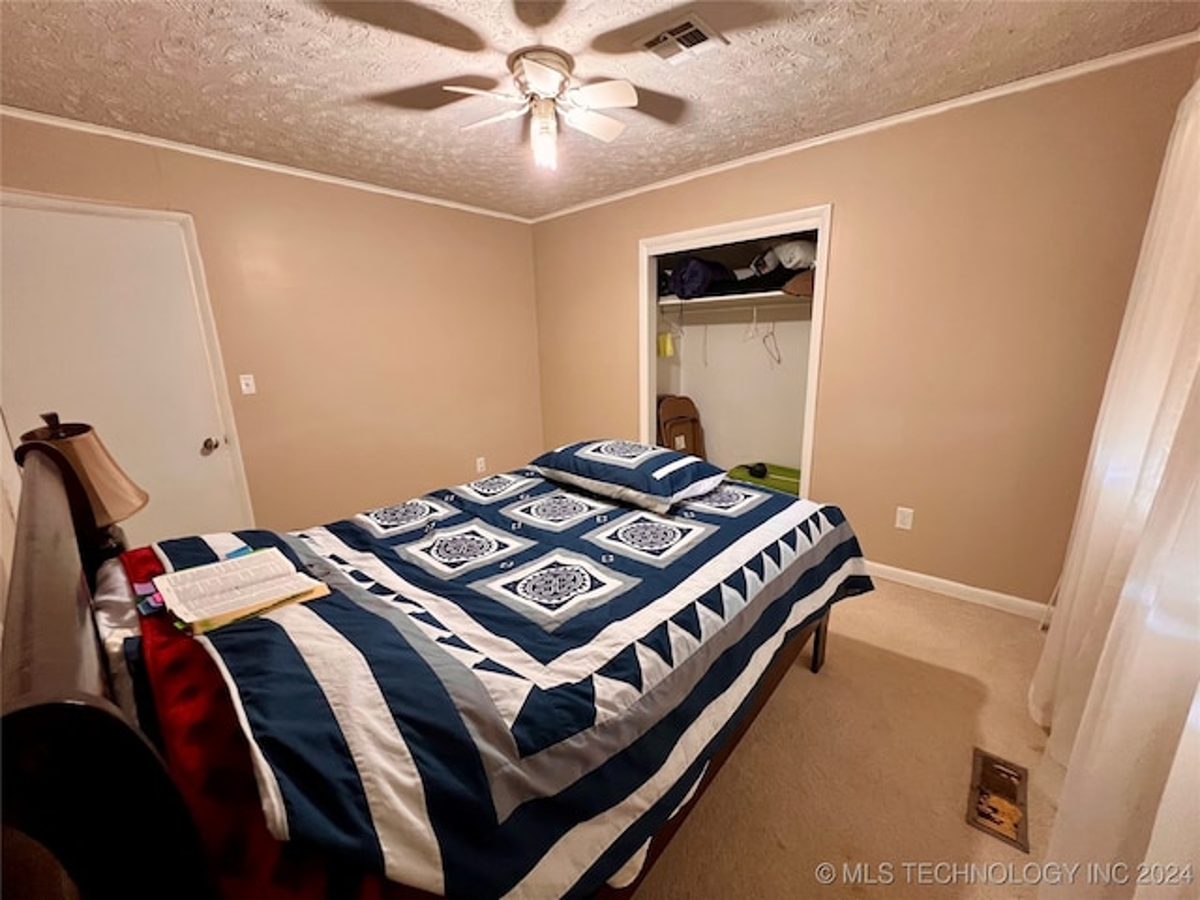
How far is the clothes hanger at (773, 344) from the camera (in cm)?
347.5
